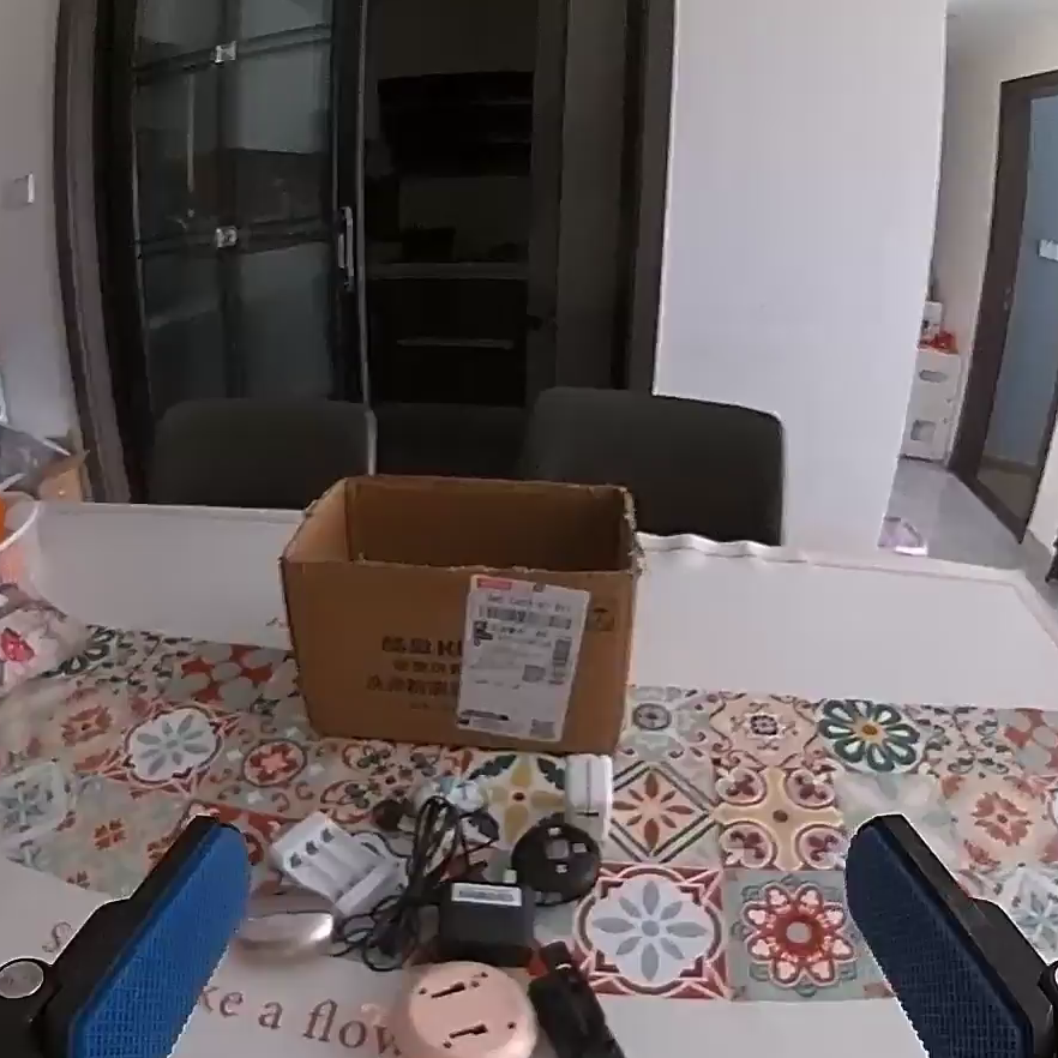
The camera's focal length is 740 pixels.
1. Suppose you set the cardboard box @ column 452, row 612 and the pink round gadget one over the other. Which one could be fully concealed beneath the other, the pink round gadget or the cardboard box @ column 452, row 612? Answer in JSON.
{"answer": "the pink round gadget"}
2. Claim one: the pink round gadget is longer than the cardboard box @ column 452, row 612. Claim two: the pink round gadget is shorter than the cardboard box @ column 452, row 612. Which one can be accepted, claim one or claim two? Answer in JSON.
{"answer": "claim two"}
